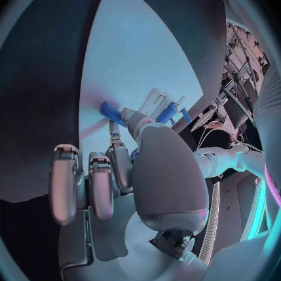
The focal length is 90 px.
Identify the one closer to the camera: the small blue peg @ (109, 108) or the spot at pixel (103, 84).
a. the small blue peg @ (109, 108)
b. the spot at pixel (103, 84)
b
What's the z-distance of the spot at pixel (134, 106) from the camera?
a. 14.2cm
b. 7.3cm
a
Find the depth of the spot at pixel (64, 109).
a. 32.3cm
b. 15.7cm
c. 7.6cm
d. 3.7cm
c
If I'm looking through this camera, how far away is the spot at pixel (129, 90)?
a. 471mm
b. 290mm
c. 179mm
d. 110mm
d
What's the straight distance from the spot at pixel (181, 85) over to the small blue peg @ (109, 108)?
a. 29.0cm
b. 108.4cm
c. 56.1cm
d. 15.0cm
d
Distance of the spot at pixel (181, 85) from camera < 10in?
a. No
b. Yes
b
